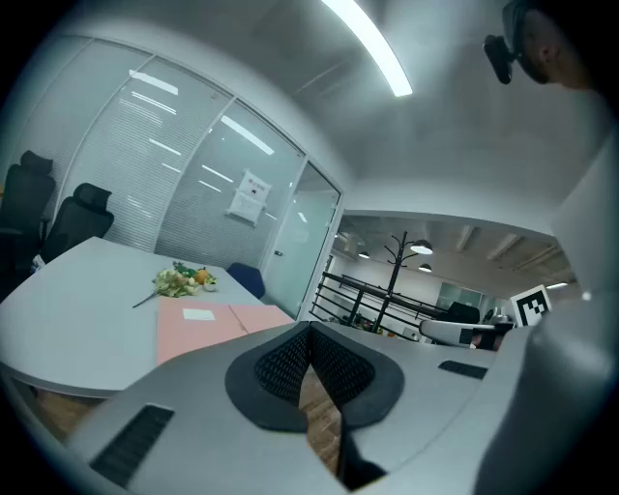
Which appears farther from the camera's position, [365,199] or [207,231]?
[365,199]

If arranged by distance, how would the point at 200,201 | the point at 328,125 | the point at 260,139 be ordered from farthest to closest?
the point at 328,125, the point at 260,139, the point at 200,201

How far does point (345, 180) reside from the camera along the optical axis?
2.385 metres

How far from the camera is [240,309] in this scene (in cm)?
50.4

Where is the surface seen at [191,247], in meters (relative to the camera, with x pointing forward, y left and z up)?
(1.147, 1.081, 0.031)

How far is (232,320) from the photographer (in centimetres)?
41.4

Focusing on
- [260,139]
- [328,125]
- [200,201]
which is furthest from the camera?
[328,125]

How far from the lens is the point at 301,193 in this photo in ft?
6.602

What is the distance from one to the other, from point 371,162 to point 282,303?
307.4 cm

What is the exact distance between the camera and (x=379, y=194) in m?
2.128

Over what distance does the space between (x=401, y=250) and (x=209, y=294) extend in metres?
1.832

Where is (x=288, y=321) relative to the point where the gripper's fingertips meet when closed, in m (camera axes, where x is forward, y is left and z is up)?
(0.460, 0.087, -0.243)

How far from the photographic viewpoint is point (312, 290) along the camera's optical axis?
2314 millimetres

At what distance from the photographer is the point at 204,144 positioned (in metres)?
1.005

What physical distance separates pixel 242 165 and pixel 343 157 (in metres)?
1.766

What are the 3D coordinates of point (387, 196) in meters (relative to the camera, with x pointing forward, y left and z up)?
(2.035, -1.237, 0.835)

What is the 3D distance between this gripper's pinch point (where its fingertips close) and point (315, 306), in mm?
2585

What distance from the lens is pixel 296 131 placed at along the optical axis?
158.6 centimetres

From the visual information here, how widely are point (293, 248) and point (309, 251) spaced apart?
0.329 m

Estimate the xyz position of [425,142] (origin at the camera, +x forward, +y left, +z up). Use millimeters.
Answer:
(1617, -1847, 1701)

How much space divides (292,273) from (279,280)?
0.321m

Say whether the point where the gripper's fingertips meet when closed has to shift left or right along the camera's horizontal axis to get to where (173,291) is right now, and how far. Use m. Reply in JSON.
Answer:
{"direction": "left", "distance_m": 0.555}

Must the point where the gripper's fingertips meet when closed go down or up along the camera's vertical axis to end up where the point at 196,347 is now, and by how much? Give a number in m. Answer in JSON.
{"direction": "down", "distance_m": 0.160}

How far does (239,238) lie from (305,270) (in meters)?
1.264

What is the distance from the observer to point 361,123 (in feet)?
5.885

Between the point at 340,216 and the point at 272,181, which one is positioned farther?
the point at 340,216
